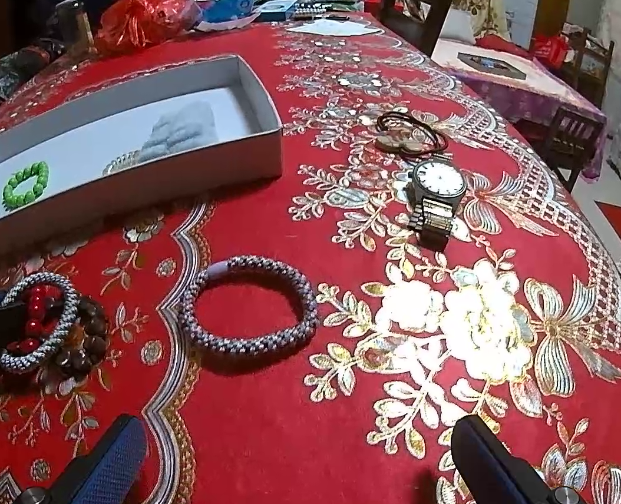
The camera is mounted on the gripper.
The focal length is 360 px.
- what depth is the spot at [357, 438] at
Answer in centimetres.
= 12.1
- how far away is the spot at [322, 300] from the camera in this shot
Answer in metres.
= 0.165
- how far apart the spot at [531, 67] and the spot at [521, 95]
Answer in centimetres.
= 67.0
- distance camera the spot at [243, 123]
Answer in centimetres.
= 29.2
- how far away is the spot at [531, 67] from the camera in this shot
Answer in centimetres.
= 182.0
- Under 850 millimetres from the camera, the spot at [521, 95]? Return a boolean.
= false
